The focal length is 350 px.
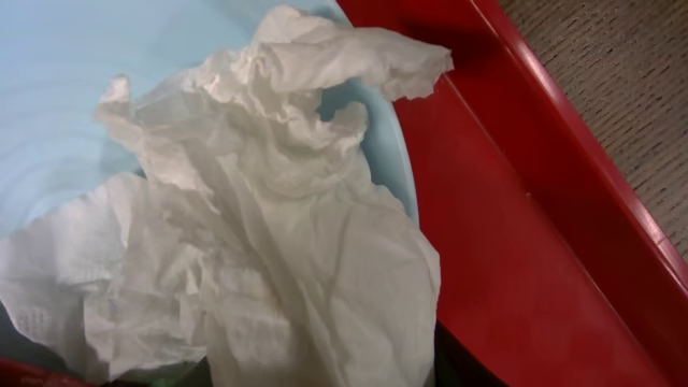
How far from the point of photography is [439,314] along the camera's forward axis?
10.4 cm

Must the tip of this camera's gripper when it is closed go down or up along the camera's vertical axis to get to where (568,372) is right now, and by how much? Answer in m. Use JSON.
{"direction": "down", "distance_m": 0.020}

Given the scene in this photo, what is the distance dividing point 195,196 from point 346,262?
5.1 centimetres

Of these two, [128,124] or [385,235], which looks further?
[128,124]

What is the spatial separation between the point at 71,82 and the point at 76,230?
43 mm

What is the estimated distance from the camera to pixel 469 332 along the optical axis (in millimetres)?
104

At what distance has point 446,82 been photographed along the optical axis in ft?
0.328

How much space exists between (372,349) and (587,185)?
69 mm

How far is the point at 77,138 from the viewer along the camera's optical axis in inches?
4.03

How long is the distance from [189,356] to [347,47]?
0.281ft

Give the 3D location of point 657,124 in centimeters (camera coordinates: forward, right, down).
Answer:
(10.2, 9.3, -2.1)

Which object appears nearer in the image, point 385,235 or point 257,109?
point 385,235

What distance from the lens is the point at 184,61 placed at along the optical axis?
10.0 cm

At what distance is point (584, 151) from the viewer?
0.278 ft

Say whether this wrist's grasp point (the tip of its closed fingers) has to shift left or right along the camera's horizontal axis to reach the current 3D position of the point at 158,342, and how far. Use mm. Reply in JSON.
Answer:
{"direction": "left", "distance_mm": 46}

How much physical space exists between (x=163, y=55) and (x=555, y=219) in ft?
0.402

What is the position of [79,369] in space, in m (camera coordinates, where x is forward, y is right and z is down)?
(0.090, -0.070, 0.046)

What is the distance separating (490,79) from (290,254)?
6.8 cm

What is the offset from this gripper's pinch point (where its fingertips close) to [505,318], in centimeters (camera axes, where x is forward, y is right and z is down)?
(0.9, 4.9, 0.3)

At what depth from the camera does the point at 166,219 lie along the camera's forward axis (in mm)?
96

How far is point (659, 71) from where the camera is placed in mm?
101

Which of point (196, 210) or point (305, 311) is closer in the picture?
point (305, 311)

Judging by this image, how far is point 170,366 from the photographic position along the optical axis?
8.5 cm

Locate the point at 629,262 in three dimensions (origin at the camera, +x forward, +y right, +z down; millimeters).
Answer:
(92, 76, 18)

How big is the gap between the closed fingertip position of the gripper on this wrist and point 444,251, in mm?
36
